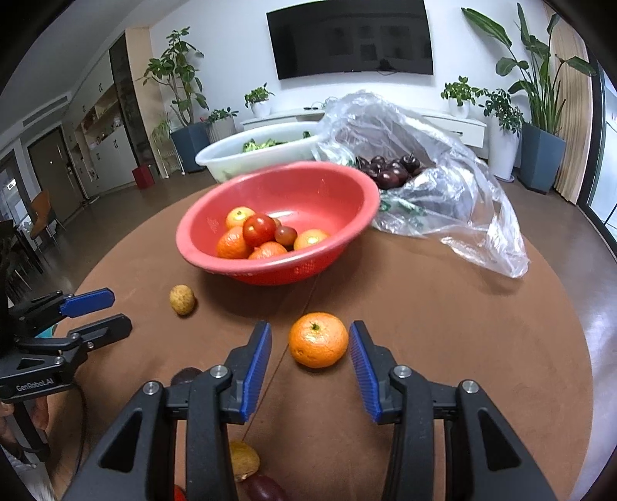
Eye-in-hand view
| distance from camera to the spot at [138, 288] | 24 cm |
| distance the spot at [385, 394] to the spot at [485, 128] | 217 cm |
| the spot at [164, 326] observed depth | 19 cm |
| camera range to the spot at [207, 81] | 170 cm |
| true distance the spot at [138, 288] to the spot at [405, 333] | 29 cm |
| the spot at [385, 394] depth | 7 cm |
